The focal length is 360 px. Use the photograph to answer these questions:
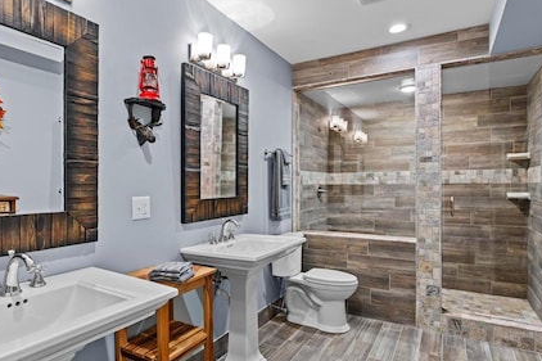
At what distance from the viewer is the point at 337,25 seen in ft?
9.42

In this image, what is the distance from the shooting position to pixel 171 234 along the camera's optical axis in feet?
6.78

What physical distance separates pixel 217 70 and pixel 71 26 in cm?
107

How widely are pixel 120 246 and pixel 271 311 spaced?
1842mm

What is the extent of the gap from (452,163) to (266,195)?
83.6 inches

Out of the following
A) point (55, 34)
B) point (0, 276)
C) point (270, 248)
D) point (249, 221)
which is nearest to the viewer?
point (0, 276)

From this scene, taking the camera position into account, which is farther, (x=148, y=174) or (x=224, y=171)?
(x=224, y=171)

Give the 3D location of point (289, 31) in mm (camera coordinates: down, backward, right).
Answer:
(-1179, -2944, 134)

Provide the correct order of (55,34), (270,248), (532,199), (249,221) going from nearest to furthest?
1. (55,34)
2. (270,248)
3. (249,221)
4. (532,199)

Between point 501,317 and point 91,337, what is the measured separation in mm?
3124

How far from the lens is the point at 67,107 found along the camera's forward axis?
150 centimetres

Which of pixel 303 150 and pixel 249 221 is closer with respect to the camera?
pixel 249 221

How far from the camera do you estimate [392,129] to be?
156 inches

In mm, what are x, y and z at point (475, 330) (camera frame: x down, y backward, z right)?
(1184, -2873, 1589)

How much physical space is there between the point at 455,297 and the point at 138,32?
3487 millimetres

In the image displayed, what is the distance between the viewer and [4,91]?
1305mm

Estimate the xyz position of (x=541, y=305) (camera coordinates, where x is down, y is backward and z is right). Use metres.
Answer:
(1.00, -2.97, 2.12)

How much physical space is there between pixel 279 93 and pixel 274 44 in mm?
445

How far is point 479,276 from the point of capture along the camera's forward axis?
12.5 ft

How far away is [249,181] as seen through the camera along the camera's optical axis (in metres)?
2.91

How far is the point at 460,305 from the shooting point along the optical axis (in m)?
3.30

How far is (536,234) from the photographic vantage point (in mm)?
3299
